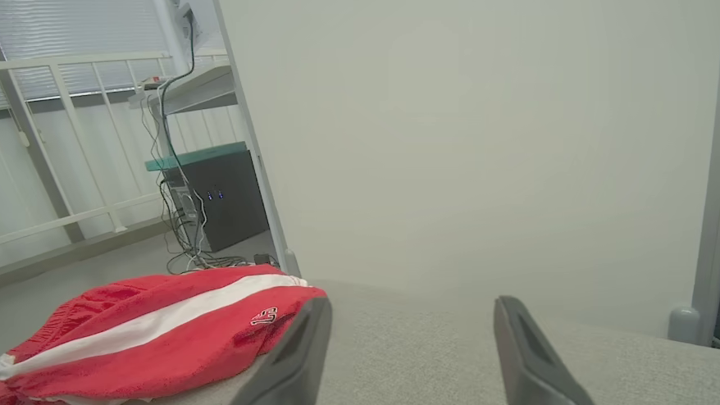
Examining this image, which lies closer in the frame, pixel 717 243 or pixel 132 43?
pixel 717 243

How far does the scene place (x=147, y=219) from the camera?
2679mm

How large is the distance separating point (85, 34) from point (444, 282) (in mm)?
2542

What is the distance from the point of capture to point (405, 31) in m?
0.738

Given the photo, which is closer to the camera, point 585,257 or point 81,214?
point 585,257

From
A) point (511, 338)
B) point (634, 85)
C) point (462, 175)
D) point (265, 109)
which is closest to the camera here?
point (511, 338)

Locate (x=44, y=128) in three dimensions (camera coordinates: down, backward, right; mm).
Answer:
(-376, -2364, -1651)

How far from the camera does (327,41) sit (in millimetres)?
859

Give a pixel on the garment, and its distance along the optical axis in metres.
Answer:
(151, 338), 0.387 metres

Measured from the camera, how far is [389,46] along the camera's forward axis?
768 millimetres

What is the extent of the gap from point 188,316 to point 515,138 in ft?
1.733

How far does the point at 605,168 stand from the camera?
563 mm

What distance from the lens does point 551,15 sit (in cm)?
57.6

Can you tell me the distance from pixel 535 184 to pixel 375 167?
335 millimetres

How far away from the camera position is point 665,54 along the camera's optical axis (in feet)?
1.614

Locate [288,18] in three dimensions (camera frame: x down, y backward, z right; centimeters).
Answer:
(-36.8, -91.0, -14.1)

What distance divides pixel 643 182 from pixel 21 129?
2.779m

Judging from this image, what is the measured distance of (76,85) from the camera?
2444 mm
